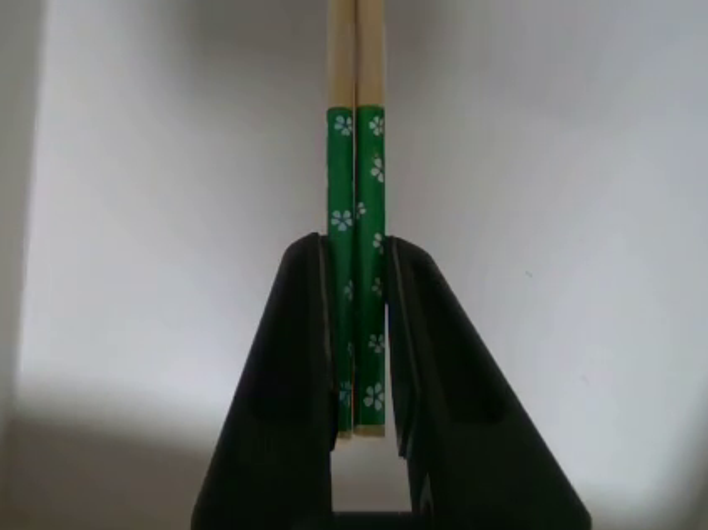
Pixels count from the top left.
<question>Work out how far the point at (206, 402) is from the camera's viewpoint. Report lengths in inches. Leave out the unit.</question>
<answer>9.4</answer>
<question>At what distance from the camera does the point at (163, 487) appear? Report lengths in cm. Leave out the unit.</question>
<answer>25.7</answer>
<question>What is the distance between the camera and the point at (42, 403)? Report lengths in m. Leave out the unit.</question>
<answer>0.244</answer>
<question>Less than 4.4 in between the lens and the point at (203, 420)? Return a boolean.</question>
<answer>False</answer>
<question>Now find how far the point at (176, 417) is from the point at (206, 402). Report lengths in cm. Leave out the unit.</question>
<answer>1.7</answer>
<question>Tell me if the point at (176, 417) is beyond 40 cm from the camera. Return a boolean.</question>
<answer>False</answer>
